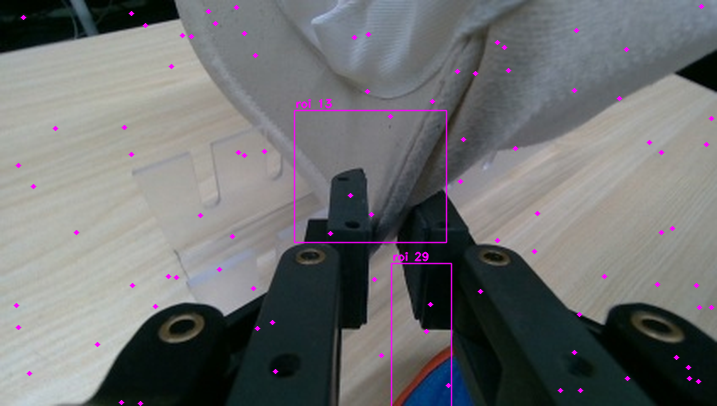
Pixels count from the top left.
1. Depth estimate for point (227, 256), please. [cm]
20.9 cm.
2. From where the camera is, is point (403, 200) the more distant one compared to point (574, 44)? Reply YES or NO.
YES.
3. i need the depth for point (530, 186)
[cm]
27.0 cm.
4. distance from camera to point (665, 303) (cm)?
21.8 cm.
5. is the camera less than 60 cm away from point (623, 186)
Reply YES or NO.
YES.
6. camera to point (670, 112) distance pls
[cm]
35.9 cm.
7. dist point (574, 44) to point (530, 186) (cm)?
22.3 cm.
